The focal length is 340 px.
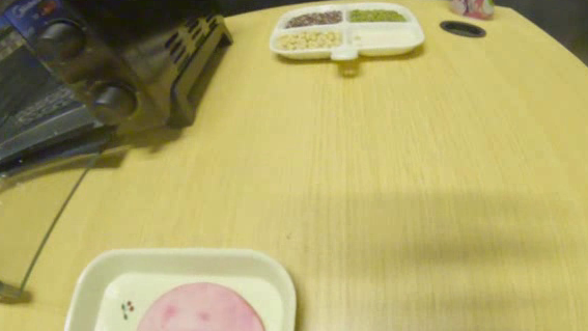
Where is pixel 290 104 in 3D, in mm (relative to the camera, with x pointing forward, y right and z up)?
(270, -2, 58)

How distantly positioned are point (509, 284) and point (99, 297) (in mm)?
241

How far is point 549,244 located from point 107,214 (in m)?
0.308

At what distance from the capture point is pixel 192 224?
0.203 meters

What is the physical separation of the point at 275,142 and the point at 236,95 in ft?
0.299

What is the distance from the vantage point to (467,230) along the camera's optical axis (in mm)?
158

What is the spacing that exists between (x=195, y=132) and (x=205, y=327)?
0.187m

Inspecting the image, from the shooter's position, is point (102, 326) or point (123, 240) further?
point (123, 240)

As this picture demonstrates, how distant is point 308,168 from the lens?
0.701 feet

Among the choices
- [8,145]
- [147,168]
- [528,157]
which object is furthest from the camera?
[8,145]

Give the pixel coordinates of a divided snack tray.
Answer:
(344, 29)

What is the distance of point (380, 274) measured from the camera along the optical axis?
0.497 ft

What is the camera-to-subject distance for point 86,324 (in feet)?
0.497

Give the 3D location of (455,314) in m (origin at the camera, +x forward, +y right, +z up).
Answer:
(0.127, 0.079, -0.073)

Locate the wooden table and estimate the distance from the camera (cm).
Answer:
(457, 230), 15.9 cm

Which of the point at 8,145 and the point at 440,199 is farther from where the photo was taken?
the point at 8,145

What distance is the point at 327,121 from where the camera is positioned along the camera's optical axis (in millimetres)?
244

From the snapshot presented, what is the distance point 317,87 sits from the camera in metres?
0.279

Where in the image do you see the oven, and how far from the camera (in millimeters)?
(72, 66), 201 millimeters

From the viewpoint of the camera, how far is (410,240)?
0.530ft
